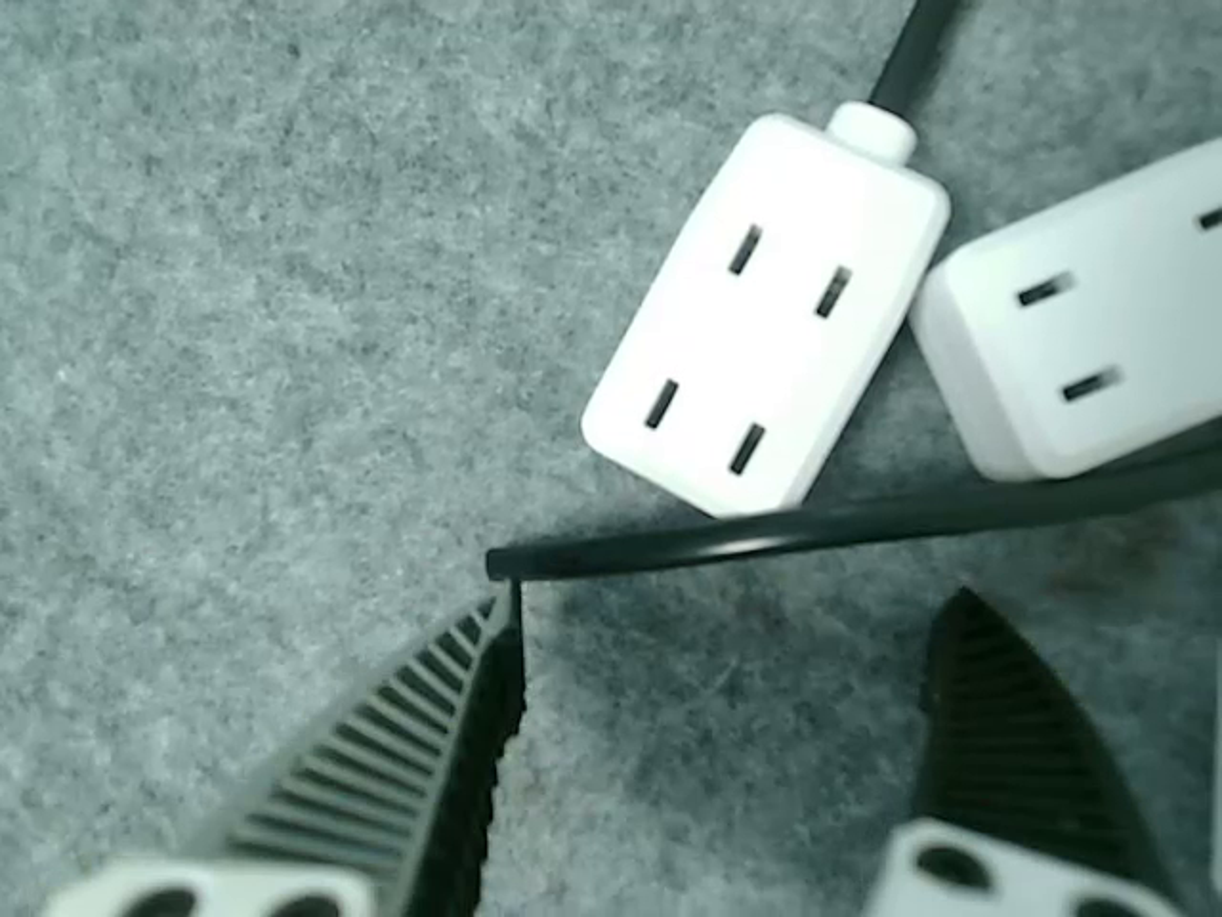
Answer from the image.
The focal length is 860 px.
One of the sockets is approximately 3.0 centimetres in width.
In the real world, the longest dimension of one of the sockets is about 5.6 centimetres.
As far as I can tell, the sockets are 10.6 centimetres from the camera.
